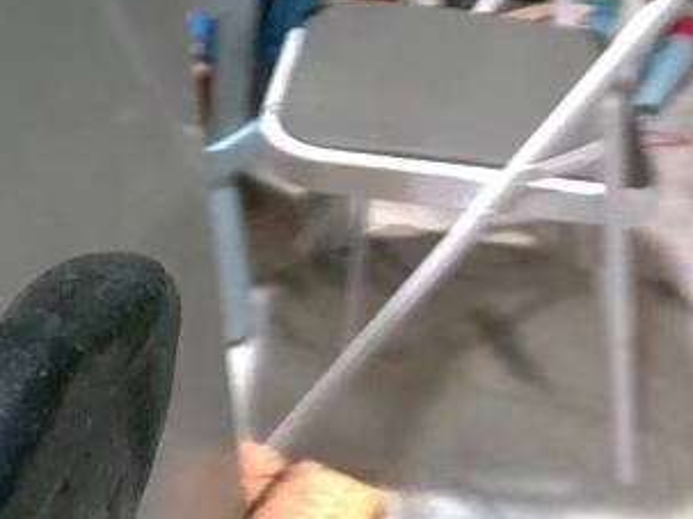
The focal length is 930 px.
- Which one's further back, the spot at [296, 174] or the spot at [405, 474]?
= spot at [405, 474]
- Which one's nearer, the spot at [81, 510] or the spot at [545, 60]?
= spot at [81, 510]
- When you look at this photo, can you tell me which of the two, the spot at [563, 462] or the spot at [636, 197], is positioned farther away from the camera that took it?
= spot at [563, 462]
